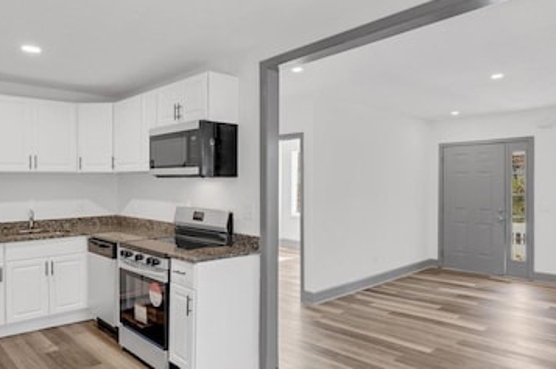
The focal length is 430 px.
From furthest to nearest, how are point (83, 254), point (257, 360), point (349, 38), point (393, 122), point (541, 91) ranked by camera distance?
point (393, 122)
point (541, 91)
point (83, 254)
point (257, 360)
point (349, 38)

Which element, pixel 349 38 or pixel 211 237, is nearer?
pixel 349 38

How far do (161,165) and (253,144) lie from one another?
0.91m

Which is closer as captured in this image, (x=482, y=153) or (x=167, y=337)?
(x=167, y=337)

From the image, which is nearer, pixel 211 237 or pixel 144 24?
pixel 144 24

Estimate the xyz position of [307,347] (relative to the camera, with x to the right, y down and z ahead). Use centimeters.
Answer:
(24, 145, 392)

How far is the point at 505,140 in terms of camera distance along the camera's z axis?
7104 millimetres

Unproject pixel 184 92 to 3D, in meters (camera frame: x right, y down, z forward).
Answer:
(-0.82, -0.80, 3.66)

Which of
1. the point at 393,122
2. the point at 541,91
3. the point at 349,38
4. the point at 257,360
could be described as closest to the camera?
the point at 349,38

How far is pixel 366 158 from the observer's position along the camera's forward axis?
248 inches

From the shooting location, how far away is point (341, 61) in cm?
399

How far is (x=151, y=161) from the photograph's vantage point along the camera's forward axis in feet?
12.8

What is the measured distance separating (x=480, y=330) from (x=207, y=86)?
11.6 ft

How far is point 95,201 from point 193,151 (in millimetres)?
2345

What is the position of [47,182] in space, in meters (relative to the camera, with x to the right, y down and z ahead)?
(-2.63, -0.02, 4.63)

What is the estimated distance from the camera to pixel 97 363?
332 centimetres

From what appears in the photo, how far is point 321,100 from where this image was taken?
548cm

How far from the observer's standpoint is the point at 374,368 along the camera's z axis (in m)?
3.55

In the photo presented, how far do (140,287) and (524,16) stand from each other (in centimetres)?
339

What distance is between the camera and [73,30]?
9.73 feet

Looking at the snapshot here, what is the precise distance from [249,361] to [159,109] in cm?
232

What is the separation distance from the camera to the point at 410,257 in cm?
727

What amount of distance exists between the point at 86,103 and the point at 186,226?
6.41 feet
